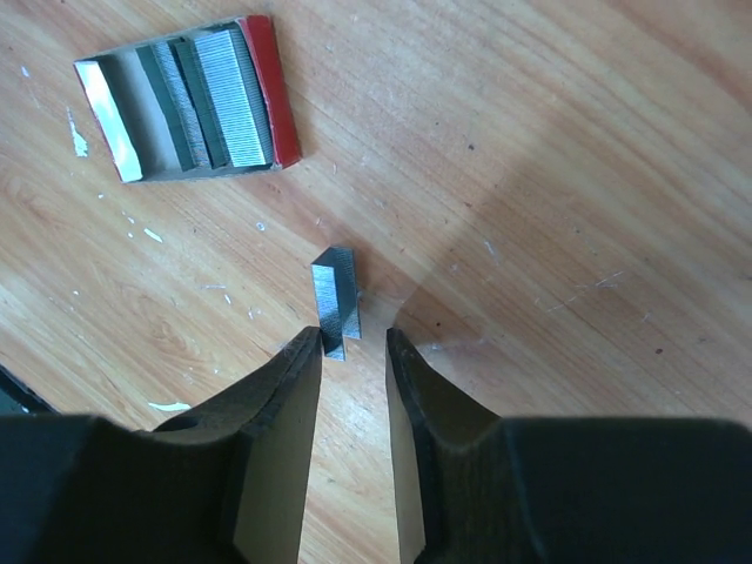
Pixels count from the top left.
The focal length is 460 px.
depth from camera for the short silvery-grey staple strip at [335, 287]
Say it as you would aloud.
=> Fourteen centimetres
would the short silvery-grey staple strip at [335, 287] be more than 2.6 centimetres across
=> No
